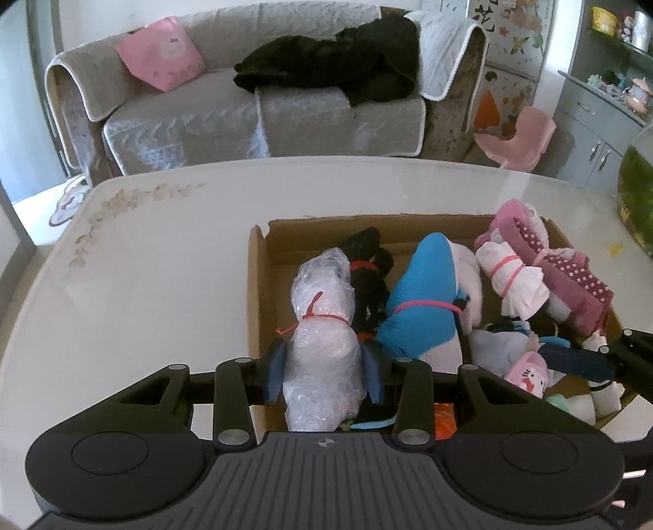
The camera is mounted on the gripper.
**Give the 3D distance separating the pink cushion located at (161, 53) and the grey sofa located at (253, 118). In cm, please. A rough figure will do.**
62 cm

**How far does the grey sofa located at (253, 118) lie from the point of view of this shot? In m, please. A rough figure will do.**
0.89 m

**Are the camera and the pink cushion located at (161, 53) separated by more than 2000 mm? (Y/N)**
N

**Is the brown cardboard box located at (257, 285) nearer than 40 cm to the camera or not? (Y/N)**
Y

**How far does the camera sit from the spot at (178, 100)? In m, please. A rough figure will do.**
0.88 m

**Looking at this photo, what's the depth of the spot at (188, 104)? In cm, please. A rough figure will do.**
86 cm

